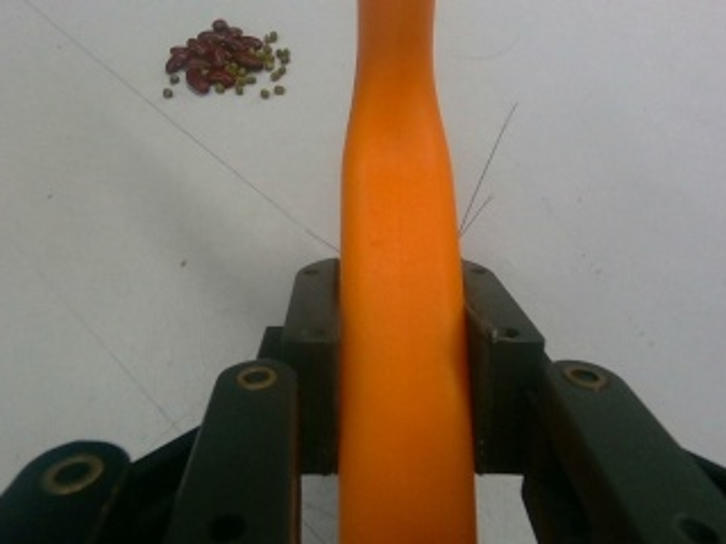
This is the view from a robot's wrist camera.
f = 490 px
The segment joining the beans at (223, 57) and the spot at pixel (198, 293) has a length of 135 mm.
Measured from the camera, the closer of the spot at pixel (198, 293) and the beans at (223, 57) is the spot at pixel (198, 293).
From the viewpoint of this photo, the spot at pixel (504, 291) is 93 mm away.
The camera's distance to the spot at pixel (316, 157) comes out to 236 mm.
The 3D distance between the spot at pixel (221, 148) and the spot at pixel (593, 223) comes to 177 mm.
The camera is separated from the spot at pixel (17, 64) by 257 mm.
